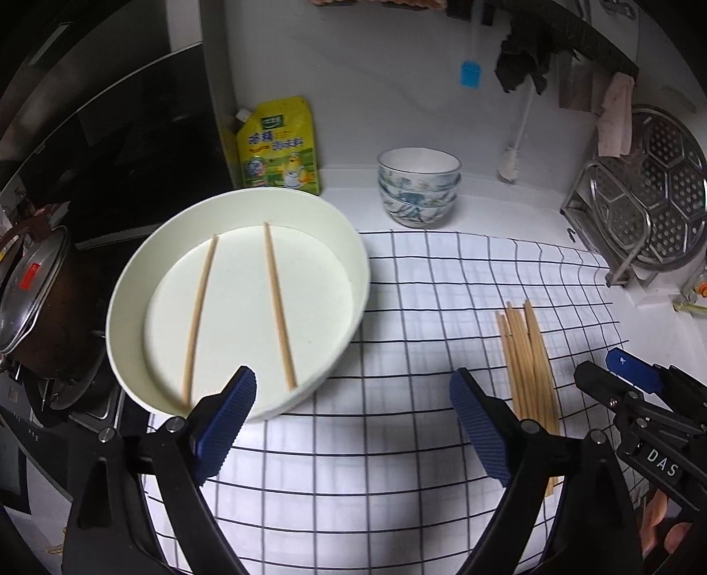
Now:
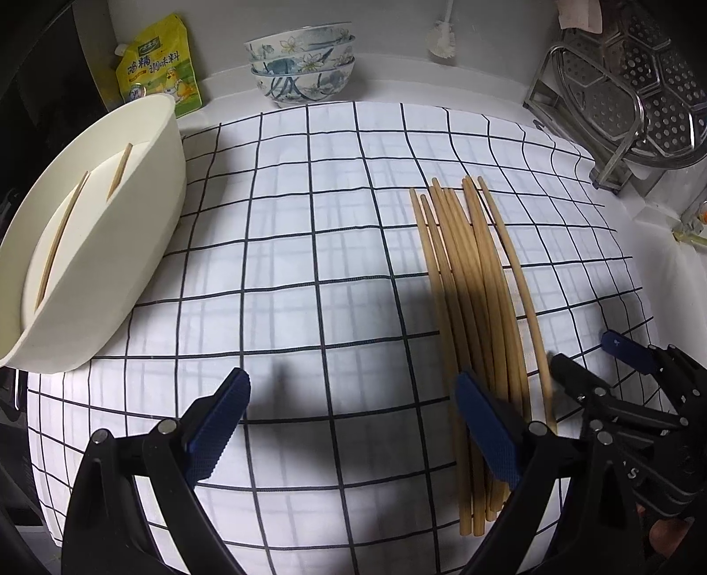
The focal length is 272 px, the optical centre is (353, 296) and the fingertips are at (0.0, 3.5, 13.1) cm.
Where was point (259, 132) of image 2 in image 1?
[393, 249]
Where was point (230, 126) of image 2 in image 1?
[368, 236]
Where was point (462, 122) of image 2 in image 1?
[524, 251]
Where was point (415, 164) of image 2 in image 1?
[496, 289]
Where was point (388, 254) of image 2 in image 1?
[486, 355]
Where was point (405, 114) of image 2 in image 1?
[489, 246]
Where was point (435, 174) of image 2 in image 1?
[508, 297]
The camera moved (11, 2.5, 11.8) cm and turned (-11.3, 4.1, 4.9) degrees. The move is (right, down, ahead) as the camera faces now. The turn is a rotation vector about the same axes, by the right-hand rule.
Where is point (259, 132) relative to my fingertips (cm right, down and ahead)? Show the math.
Same point in image 1: (393, 249)
Lens distortion: too large to triangulate
Depth by eye ≈ 21.7 cm
Right of the camera ≈ -9.1 cm
Down from the camera ≈ -15.9 cm
From the fingertips = (right, down, depth) − fingertips = (-9.1, -15.9, 21.7) − (0.0, 3.5, 13.1) = (-9.1, -19.4, 8.6) cm
Between the fingers? no
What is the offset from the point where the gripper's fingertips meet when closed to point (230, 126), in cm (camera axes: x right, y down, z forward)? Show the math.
Same point in image 1: (368, 236)
Lens distortion: too large to triangulate
Depth by eye ≈ 21.8 cm
Right of the camera ≈ -12.6 cm
Down from the camera ≈ -17.6 cm
From the fingertips = (right, down, depth) − fingertips = (-12.6, -17.6, 21.8) − (0.0, 3.5, 13.1) = (-12.6, -21.1, 8.7) cm
Between the fingers? no
